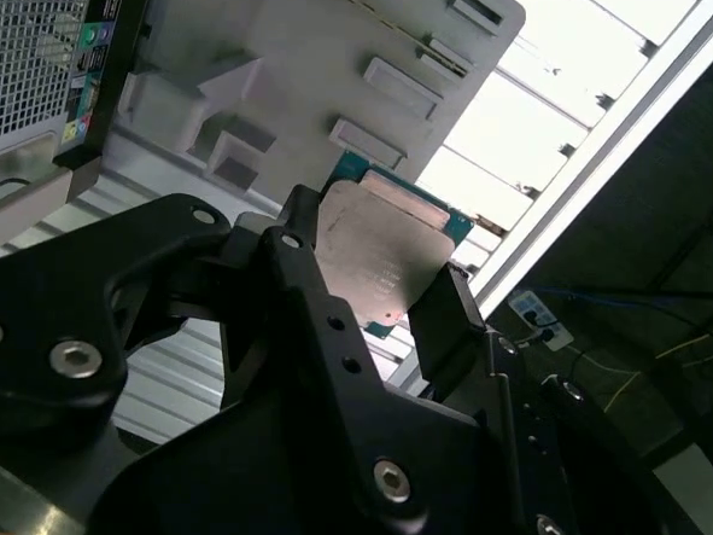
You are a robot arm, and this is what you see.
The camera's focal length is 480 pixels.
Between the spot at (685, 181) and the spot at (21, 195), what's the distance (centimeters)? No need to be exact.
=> 136 cm
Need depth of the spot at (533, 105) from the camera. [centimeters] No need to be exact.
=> 35 cm
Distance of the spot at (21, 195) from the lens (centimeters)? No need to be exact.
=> 28 cm
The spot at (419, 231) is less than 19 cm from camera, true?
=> Yes
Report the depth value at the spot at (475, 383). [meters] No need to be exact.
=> 0.11 m
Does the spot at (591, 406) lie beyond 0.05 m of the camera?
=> Yes
